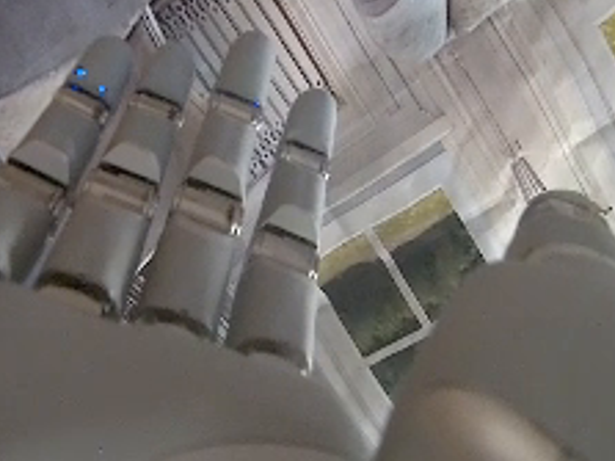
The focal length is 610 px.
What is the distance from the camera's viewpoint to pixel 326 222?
646 millimetres

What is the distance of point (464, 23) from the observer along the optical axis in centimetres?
57.1

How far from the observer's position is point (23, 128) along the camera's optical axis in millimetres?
504

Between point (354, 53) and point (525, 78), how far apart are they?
161 mm

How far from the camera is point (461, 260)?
2.142ft

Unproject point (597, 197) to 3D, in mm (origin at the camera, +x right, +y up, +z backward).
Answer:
(283, 33, -639)

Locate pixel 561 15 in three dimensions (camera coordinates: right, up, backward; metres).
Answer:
(0.229, 0.184, -0.575)

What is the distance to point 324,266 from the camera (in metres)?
0.671

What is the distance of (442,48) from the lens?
57.5 centimetres

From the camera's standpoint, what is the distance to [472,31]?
22.56 inches

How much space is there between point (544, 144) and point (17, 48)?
48.7 centimetres

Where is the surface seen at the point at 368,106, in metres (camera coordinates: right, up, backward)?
(0.055, 0.112, -0.591)

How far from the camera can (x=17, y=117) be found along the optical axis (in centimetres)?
49.7

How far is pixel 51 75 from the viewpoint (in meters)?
0.496

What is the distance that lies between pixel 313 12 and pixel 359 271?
0.262m
